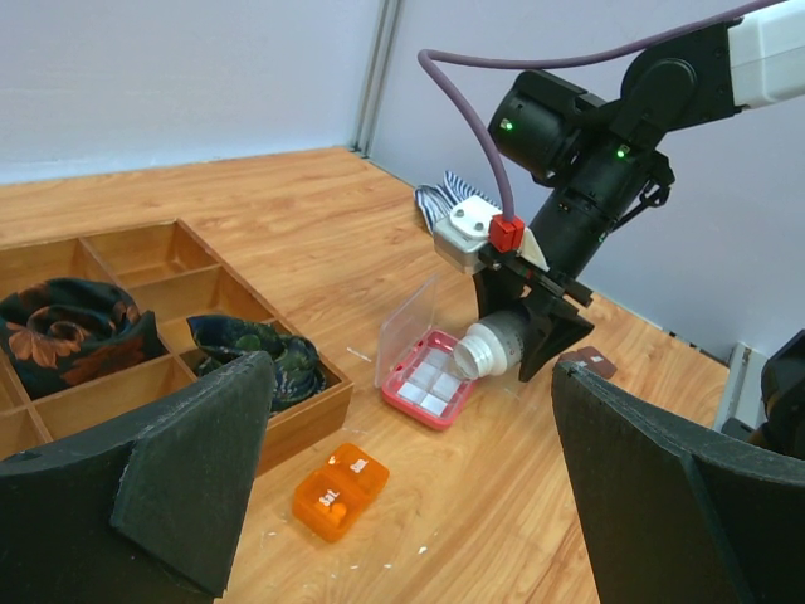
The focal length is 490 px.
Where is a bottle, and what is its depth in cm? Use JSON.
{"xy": [491, 349], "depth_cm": 41.5}
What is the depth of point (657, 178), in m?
0.375
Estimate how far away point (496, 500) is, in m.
0.364
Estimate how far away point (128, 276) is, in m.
0.451
